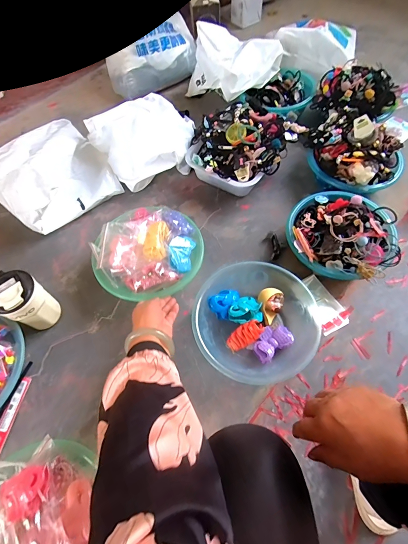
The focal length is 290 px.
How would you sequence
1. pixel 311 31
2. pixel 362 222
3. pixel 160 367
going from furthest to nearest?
1. pixel 311 31
2. pixel 362 222
3. pixel 160 367

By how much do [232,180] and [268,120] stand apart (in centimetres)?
19.5

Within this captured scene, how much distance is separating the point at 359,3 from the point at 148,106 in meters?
1.300

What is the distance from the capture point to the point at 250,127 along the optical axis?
2.401 ft

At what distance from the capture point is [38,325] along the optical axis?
1.988ft

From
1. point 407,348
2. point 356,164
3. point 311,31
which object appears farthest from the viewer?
point 311,31

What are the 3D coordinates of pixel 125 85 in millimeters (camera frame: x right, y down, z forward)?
(-267, -634, 1001)

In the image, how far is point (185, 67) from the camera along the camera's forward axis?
3.373ft

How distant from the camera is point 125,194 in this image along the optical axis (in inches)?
31.99

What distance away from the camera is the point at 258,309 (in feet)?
1.943

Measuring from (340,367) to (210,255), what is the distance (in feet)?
1.430

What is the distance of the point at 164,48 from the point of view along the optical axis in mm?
964

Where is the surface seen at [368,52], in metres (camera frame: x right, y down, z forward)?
(0.663, -0.883, 1.187)

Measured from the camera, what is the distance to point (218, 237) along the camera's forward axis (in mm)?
744

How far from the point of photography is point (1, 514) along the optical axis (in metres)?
0.420

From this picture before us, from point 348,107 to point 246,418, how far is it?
31.78 inches

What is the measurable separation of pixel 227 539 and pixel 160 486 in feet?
0.285

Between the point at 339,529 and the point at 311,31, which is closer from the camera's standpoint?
the point at 339,529

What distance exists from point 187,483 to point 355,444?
0.487 feet

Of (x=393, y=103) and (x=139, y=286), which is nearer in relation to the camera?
(x=139, y=286)

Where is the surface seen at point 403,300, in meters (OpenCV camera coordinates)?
(0.573, 0.081, 0.845)

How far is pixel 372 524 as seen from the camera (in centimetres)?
58.6

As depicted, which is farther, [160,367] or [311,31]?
[311,31]
